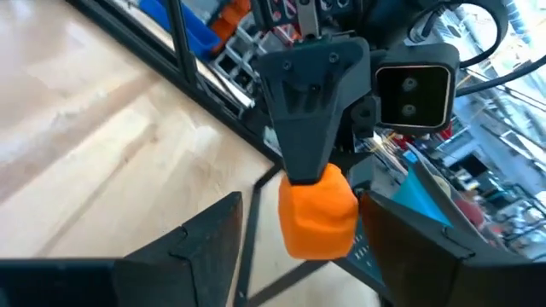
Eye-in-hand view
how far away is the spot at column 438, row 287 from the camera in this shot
6.3 centimeters
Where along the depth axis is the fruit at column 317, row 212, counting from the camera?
10.7 centimeters
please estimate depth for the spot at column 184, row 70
47.2 centimeters
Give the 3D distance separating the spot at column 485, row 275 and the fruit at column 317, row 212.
6.1 centimeters
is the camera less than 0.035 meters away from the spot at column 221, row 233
no
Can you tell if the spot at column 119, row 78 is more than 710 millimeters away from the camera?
no
